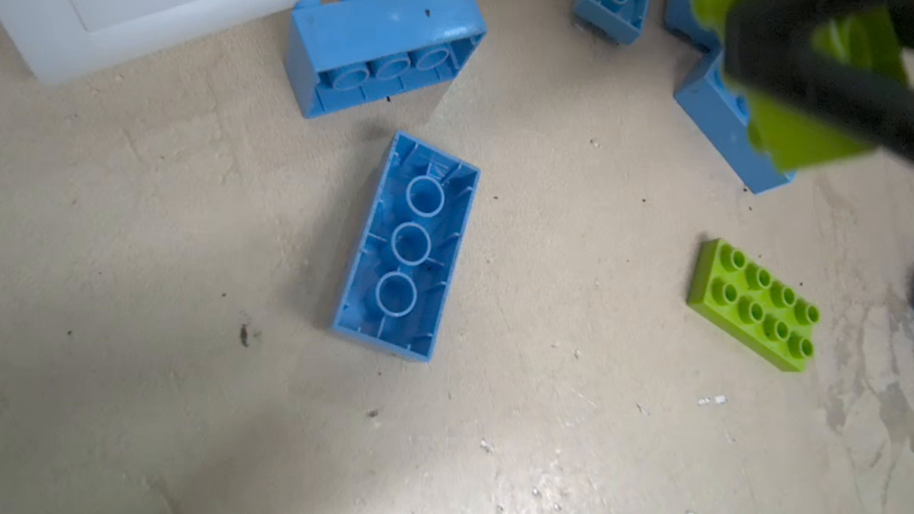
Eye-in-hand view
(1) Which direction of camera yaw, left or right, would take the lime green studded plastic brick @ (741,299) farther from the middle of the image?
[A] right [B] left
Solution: B
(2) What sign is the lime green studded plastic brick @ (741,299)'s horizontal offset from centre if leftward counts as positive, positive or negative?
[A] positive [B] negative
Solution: B
